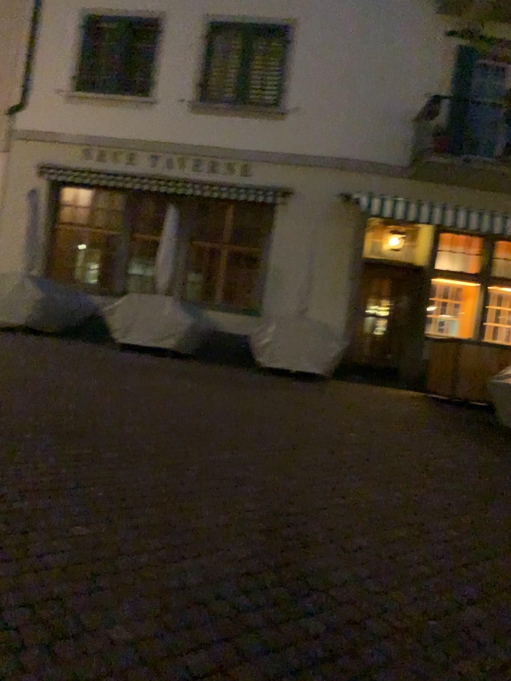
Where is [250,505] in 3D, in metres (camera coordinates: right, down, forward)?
(-0.03, 1.01, 3.31)

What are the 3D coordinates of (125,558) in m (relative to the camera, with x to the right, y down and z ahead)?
(-0.57, 0.99, 2.49)

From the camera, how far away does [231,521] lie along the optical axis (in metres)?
3.05

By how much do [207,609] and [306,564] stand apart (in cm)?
66

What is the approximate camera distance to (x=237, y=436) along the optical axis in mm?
4770

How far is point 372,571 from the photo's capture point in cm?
272

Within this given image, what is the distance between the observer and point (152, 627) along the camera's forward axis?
2047mm

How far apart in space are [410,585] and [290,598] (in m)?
0.63

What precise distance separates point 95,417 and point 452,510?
9.03 ft

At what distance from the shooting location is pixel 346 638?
7.10ft

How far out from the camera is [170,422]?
4.83 meters

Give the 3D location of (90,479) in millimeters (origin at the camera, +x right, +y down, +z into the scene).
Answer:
(-964, 857, 3330)

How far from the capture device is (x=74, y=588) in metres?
2.21

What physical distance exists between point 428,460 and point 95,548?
320 centimetres

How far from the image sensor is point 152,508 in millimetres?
3059

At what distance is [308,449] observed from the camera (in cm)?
468
